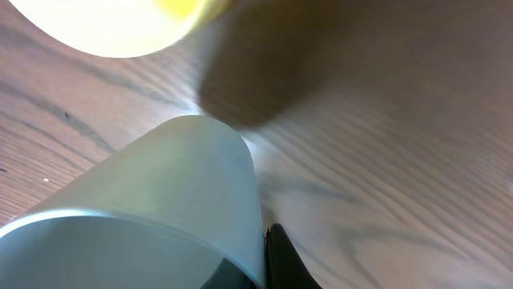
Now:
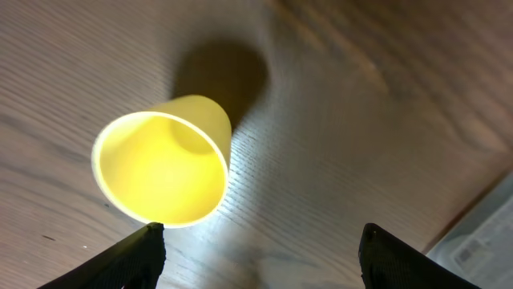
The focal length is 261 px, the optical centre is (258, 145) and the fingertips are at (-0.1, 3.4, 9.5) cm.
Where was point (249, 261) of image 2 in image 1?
[262, 194]
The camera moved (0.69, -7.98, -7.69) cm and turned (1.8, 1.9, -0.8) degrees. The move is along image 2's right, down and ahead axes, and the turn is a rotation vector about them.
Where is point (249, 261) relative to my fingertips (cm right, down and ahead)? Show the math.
Same point in image 1: (262, 194)
Lens distortion: small
With the camera's turn undone = (262, 194) rotated by (-1.8, -1.9, 0.8) degrees = (253, 203)
Disparity in y = 203 - 261 = -58 px
Pixels from centre = 203 - 145 = 58 px
Depth = (focal length * move down - pixels from centre * move ahead) / disparity = (261 * (-7.98) - 58 * (-7.69)) / (-58) = (-2082.78 - (-446.02)) / (-58) = -1636.76 / (-58) = 28.2 cm
Right of the camera = (x - centre x) * depth / focal length = (249 - 258) * 28.2 / 261 = -1.0 cm
Down from the camera = (y - centre y) * depth / focal length = (261 - 145) * 28.2 / 261 = 12.5 cm
Offset = (right, down, depth) - fingertips = (-1.0, 12.5, 28.2) - (-0.1, 3.4, 9.5) = (-0.9, 9.1, 18.7) cm
Would closing now pinch that exact spot? no
